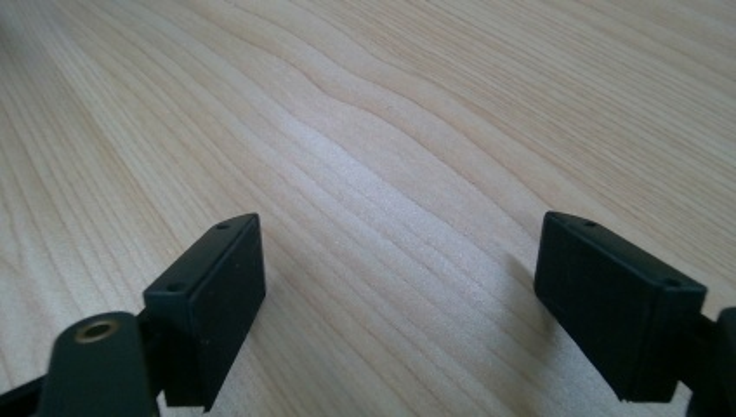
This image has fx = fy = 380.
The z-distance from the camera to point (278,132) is 0.13 metres.
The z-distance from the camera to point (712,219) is 0.11 metres.
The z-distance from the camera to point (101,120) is 0.13 metres.
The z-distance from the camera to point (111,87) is 0.14 metres.
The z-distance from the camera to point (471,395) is 0.09 metres.
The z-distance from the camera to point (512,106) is 0.14 metres.
